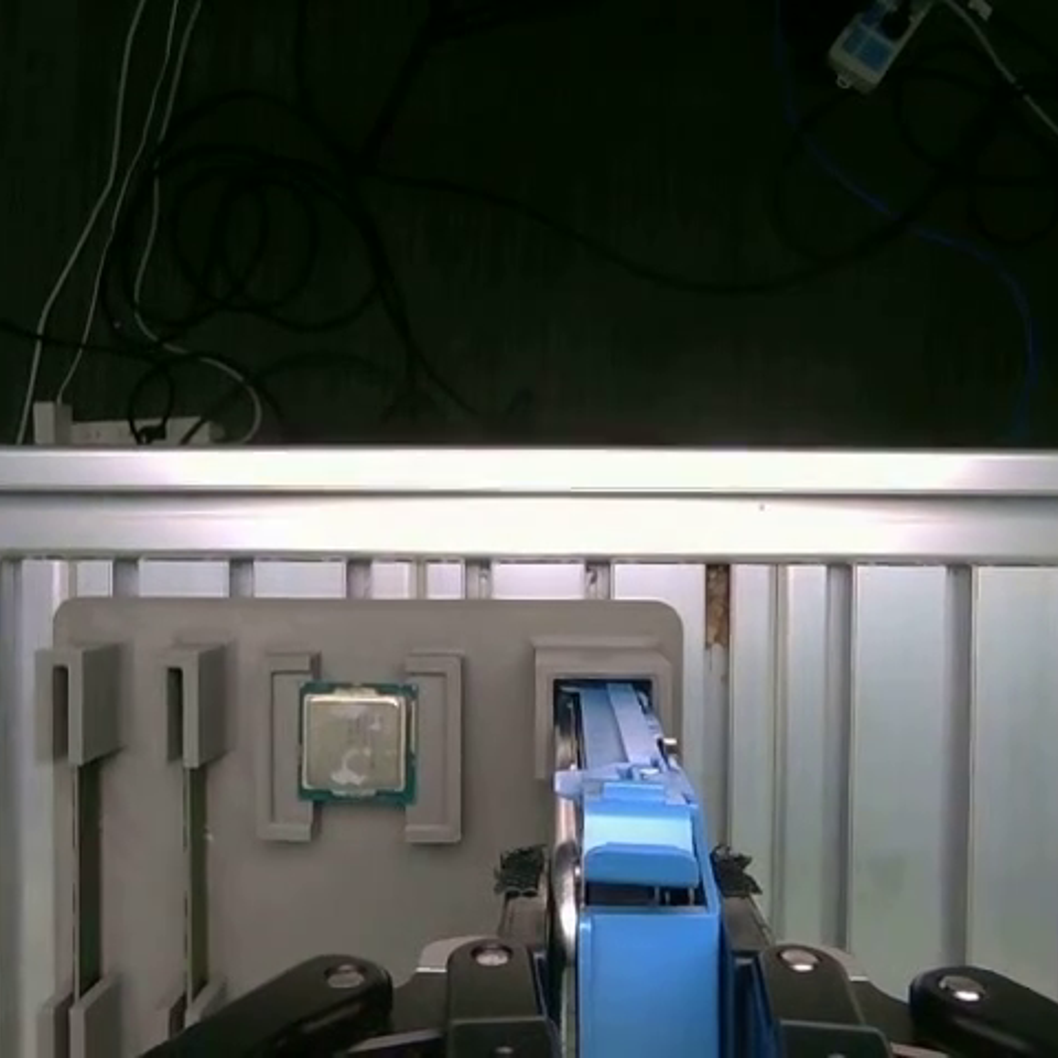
**Question:** Sliding the grey holder tray at [162, 642] straight sideways out of the frame, which way is the shorter trip, right or left?
A: left
B: right
**Answer:** A

**Question:** If you rotated the image a half turn, which side of the processor chip at [358, 739] would the disk be on, left or right?
A: right
B: left
**Answer:** B

**Question:** When the wrist drifts right in the image from above the processor chip at [358, 739], is it going away from or toward the disk?
A: toward
B: away from
**Answer:** A

**Question:** Someone directly in front of the camera, looking back at it, wants to face the grey holder tray at [162, 642]. Should they turn left or right?
A: left
B: right
**Answer:** B

